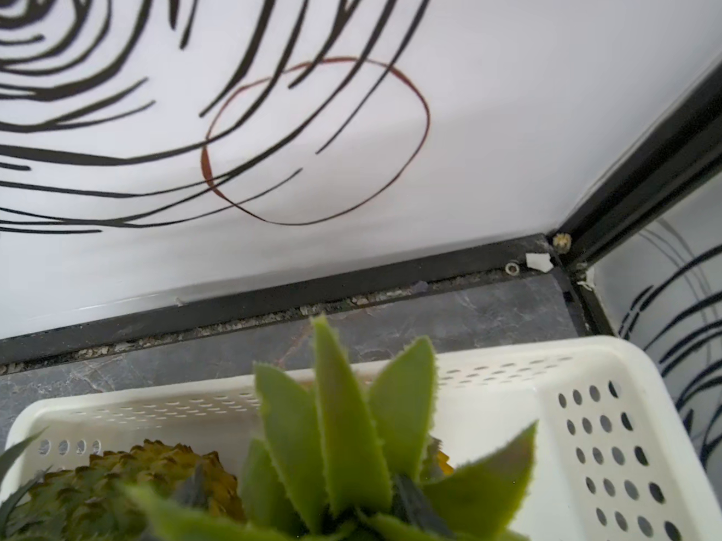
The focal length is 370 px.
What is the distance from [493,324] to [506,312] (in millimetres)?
13

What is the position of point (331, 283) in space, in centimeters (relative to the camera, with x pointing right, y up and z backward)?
(-2.7, -1.1, -31.7)

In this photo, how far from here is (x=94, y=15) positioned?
0.377 ft

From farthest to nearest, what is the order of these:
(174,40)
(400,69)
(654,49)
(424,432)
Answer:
(654,49), (400,69), (174,40), (424,432)

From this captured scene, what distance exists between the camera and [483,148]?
23.1 centimetres

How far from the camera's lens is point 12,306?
0.251 meters

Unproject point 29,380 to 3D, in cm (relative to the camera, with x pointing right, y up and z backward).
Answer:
(-27.6, -8.6, -26.0)

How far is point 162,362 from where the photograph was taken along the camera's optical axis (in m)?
0.271

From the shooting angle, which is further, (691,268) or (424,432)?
(691,268)

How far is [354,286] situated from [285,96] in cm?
17.8

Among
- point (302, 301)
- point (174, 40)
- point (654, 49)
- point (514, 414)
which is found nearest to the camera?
point (174, 40)

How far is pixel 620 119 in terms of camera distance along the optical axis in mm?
238

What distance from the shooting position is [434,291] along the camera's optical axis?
0.316 m

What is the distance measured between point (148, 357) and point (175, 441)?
70 millimetres

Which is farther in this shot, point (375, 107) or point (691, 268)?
point (691, 268)

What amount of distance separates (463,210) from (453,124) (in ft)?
0.288

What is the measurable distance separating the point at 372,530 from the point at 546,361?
0.179 metres

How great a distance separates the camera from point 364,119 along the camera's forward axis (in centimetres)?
18.9

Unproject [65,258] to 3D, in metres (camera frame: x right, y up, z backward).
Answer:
(-0.203, 0.008, -0.221)

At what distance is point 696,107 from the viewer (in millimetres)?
229

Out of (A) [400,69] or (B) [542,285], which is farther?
(B) [542,285]

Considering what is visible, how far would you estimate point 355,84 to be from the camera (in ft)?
0.557

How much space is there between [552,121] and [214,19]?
18.2 cm
